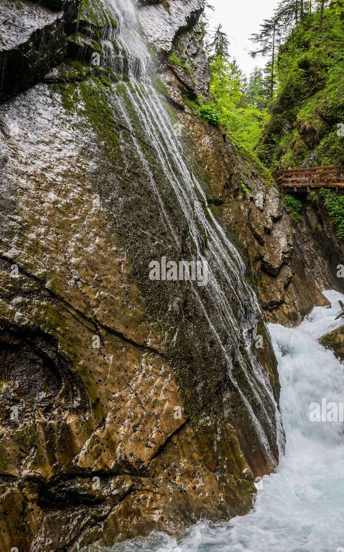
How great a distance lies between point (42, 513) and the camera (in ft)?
17.3

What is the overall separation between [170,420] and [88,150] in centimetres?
583

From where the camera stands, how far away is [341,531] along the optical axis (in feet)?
21.9

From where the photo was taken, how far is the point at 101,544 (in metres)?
5.54

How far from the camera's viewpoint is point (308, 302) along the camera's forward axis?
15443 mm

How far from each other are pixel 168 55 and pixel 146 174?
21.4ft

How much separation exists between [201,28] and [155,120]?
10.2 meters

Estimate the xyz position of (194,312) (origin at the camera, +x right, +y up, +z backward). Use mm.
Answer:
(503, -807, -8351)

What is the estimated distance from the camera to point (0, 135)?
24.1ft

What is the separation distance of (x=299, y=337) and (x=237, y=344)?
458cm

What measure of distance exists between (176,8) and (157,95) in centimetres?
570

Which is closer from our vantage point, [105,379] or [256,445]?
[105,379]

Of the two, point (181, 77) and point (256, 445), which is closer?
point (256, 445)

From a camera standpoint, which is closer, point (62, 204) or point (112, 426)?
point (112, 426)

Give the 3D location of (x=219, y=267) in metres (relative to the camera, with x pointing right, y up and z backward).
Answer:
(1.26, 0.22, -10.02)

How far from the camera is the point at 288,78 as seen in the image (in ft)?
76.2

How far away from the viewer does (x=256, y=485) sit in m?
7.58

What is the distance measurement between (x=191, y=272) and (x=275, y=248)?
6.92 m

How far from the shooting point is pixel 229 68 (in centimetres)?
2125

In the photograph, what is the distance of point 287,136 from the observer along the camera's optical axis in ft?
73.7

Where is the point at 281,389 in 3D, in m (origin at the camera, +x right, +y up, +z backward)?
(3.12, -3.25, -10.71)

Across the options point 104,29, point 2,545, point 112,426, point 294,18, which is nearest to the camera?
point 2,545

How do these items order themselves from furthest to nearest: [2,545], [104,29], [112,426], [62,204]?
[104,29], [62,204], [112,426], [2,545]
